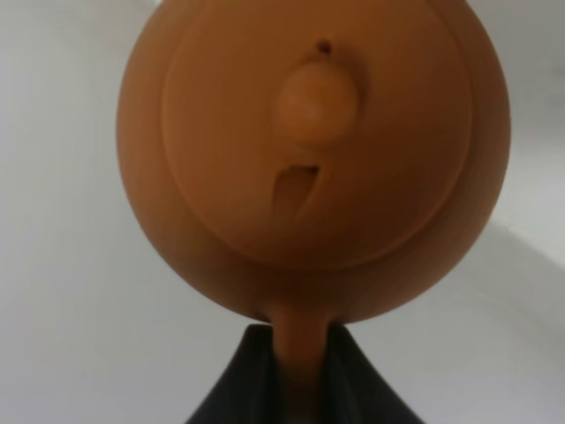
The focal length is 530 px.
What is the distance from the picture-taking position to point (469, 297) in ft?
1.133

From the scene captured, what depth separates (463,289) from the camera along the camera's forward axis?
0.346m

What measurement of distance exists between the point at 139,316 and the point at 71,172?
4.24 inches

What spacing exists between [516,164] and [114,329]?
0.276 m

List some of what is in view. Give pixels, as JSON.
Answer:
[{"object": "teapot", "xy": [313, 159]}]

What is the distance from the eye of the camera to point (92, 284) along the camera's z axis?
14.54 inches

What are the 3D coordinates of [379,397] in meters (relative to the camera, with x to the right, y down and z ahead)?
(0.015, 0.030, 0.090)

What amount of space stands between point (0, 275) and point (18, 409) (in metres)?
0.096

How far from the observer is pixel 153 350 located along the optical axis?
37.2cm

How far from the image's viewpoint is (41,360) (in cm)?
37.7

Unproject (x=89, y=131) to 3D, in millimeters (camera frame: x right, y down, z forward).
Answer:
(-131, -55, 359)

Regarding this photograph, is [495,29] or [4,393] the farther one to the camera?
[4,393]

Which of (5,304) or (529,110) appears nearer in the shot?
(529,110)

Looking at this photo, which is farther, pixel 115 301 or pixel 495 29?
pixel 115 301

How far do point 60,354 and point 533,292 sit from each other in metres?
0.316

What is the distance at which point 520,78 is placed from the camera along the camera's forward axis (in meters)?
0.225

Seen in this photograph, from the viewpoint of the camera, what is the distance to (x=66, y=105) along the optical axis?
36.2 centimetres

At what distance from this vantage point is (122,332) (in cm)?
37.2
